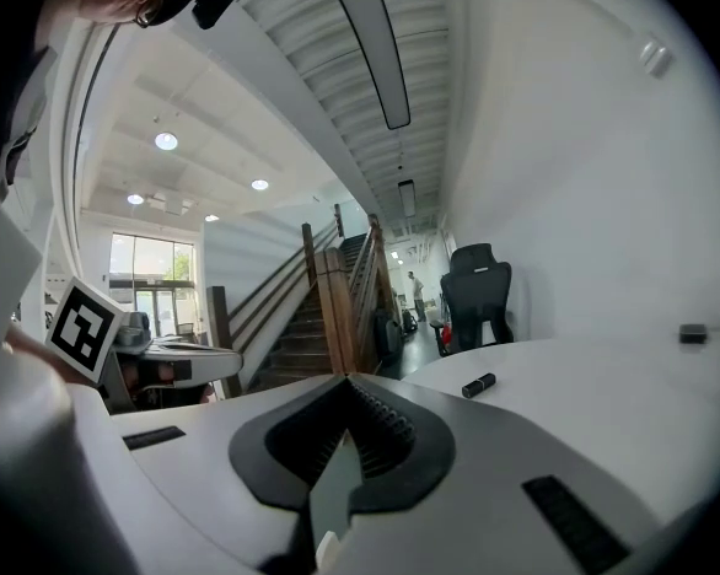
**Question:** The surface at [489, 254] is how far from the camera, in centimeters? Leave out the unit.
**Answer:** 110.7

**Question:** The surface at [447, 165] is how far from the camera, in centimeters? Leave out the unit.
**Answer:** 202.1

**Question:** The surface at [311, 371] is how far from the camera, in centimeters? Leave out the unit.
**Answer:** 169.9

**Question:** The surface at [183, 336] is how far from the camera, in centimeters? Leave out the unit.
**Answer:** 324.8

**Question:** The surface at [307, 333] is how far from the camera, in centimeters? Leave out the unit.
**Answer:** 229.0

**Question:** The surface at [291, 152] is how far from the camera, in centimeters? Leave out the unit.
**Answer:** 424.3

